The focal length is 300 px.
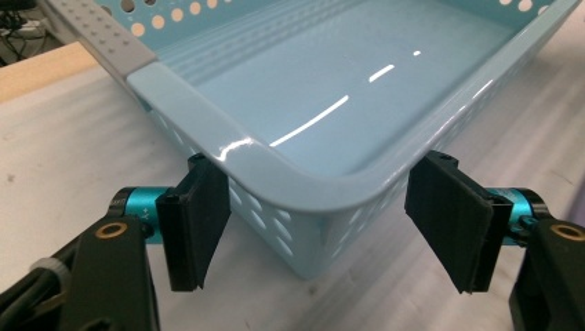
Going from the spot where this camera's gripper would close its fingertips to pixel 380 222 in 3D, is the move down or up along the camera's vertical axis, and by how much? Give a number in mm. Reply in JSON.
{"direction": "down", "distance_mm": 21}

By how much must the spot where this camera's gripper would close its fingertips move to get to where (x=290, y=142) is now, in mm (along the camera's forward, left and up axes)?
(64, 11, 21)

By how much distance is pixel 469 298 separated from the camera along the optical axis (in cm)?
13.0

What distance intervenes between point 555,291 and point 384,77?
184 mm

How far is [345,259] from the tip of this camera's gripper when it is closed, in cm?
4.6

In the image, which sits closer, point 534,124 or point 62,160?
point 62,160

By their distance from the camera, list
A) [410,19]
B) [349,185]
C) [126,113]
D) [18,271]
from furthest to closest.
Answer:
1. [410,19]
2. [126,113]
3. [18,271]
4. [349,185]

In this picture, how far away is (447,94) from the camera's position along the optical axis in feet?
0.683

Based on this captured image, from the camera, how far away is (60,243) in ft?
0.451

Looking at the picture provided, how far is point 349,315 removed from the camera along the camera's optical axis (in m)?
0.124

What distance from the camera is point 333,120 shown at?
0.190 metres

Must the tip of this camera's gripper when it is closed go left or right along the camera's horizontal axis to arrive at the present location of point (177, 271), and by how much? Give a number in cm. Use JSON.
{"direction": "left", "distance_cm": 3.9}

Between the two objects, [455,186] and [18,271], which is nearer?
[455,186]

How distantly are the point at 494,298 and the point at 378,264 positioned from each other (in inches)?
2.02

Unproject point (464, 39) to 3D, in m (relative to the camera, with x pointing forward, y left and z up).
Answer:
(0.252, -0.146, 0.107)

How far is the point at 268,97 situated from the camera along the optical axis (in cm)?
20.1

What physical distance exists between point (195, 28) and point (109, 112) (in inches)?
3.84

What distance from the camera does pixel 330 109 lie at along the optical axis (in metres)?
0.196

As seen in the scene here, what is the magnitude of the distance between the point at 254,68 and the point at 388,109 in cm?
9.9

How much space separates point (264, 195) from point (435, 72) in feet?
0.672

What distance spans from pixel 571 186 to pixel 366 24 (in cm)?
19.0

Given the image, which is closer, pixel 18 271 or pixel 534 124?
pixel 18 271

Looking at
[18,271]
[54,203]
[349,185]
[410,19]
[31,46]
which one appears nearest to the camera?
[349,185]

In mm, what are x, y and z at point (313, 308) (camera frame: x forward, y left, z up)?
(126, -9, -60)

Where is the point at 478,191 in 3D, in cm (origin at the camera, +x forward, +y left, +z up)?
(7.7, -4.8, -0.7)

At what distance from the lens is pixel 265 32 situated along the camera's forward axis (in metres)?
0.247

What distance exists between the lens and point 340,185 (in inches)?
2.93
